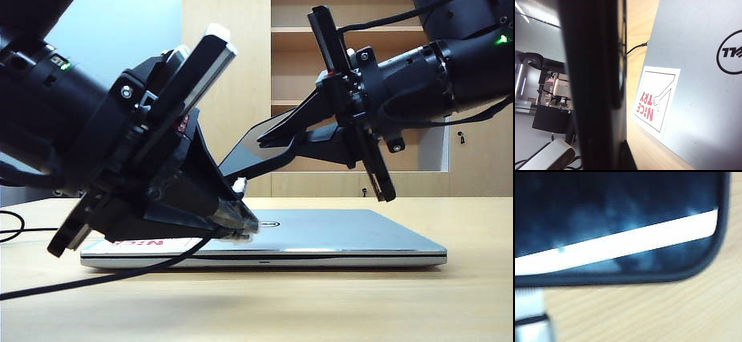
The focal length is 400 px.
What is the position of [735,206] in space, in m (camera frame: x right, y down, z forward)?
(0.089, -0.042, 0.353)

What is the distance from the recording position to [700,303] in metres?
0.267

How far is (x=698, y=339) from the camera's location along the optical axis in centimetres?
25.1

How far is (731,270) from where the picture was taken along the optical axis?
311mm

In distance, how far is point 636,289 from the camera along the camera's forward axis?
22.9 cm

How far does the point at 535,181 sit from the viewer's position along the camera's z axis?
66mm

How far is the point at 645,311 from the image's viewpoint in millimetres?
227

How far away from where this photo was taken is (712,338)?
26.2cm

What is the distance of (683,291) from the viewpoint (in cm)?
25.9

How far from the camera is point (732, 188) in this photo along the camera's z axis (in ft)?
1.185
